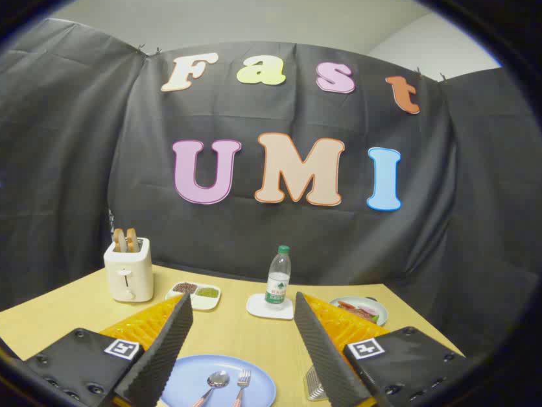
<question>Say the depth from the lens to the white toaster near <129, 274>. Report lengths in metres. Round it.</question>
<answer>Depth: 0.42 metres.</answer>
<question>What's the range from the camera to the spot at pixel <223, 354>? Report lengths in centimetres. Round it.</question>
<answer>About 33 centimetres from the camera.</answer>
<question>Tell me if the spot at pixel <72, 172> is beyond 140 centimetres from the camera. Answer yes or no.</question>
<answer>no</answer>
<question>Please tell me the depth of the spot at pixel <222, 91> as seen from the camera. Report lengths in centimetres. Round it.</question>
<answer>80 centimetres from the camera.</answer>
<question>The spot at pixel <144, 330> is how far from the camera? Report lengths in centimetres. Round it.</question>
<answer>That's 7 centimetres.</answer>
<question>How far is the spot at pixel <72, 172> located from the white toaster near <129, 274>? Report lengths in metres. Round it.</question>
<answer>~0.66 metres</answer>
